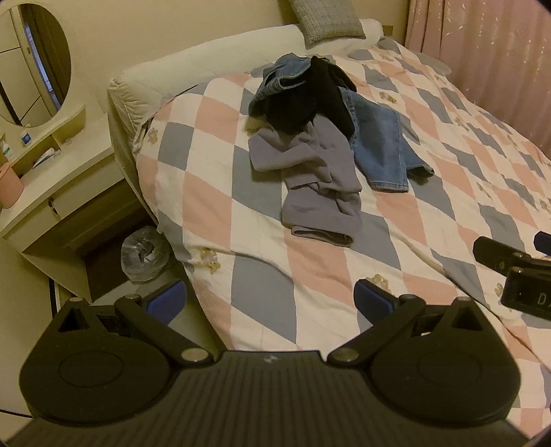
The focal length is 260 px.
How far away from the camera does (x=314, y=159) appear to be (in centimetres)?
55.6

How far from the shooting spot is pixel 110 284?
1.077 metres

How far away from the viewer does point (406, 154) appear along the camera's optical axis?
0.571 m

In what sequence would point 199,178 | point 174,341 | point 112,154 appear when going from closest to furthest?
point 174,341
point 199,178
point 112,154

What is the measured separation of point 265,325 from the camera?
15.85 inches

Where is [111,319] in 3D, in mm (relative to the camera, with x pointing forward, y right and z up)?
(77, -59, -37)

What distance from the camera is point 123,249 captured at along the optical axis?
1.096 metres

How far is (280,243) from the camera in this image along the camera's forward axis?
49.7 centimetres

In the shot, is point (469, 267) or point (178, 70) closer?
point (469, 267)

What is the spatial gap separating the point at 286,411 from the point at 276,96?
0.620 metres

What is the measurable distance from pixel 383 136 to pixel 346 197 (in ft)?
0.648

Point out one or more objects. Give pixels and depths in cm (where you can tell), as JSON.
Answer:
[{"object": "bagged bin", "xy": [144, 254], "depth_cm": 106.7}, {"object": "white headboard roll", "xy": [214, 62], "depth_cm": 83.8}, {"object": "black garment", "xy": [303, 100], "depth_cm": 54.8}, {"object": "crumpled grey garment", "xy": [317, 182], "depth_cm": 54.8}, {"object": "oval mirror", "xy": [34, 62]}]

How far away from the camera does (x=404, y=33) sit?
147.9cm

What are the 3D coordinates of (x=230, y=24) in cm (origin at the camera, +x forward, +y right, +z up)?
(87.0, -17.4, 84.3)

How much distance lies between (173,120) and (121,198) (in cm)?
61.4

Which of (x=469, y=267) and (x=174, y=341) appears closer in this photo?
(x=174, y=341)

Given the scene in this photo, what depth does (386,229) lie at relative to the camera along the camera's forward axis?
502 mm

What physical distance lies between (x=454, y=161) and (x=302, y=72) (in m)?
0.534
